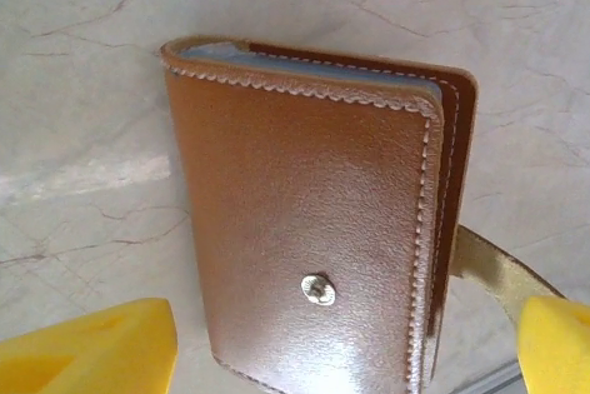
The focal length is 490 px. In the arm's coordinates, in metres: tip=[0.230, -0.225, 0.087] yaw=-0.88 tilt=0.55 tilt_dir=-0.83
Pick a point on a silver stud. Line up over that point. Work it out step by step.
Silver stud: at (316, 285)
Going straight down, the gripper lands at: (278, 241)
Offset right in the image ≈ 0.007 m
Offset up in the image ≈ -0.012 m
Image right, in the arm's axes = (cos(yaw), sin(yaw)) = (cos(-0.88), sin(-0.88)) = (0.637, -0.771)
Image up, in the arm's axes = (-sin(yaw), cos(yaw)) = (0.771, 0.637)
Move = offset right · image right + offset up · image up = 0.007 · (0.637, -0.771) + (-0.012) · (0.771, 0.637) = (-0.005, -0.013) m
Target = tip + move = (0.230, -0.225) + (-0.005, -0.013) = (0.225, -0.238) m
Distance to move = √((-0.005)² + (-0.013)²) = 0.014 m
Lined up to begin with (within 0.02 m)? 0.014 < 0.02, so yes
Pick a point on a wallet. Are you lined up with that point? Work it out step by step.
Wallet: at (325, 159)
Going straight down, the gripper lands at: (278, 241)
Offset right in the image ≈ 0.009 m
Offset up in the image ≈ 0.024 m
Image right, in the arm's axes = (cos(yaw), sin(yaw)) = (cos(-0.88), sin(-0.88)) = (0.637, -0.771)
Image up, in the arm's axes = (-sin(yaw), cos(yaw)) = (0.771, 0.637)
Move = offset right · image right + offset up · image up = 0.009 · (0.637, -0.771) + 0.024 · (0.771, 0.637) = (0.024, 0.008) m
Target = tip + move = (0.230, -0.225) + (0.024, 0.008) = (0.254, -0.217) m
Distance to move = √(0.024² + 0.008²) = 0.025 m
Lined up (within 0.02 m)? 0.025 ≥ 0.02, so no
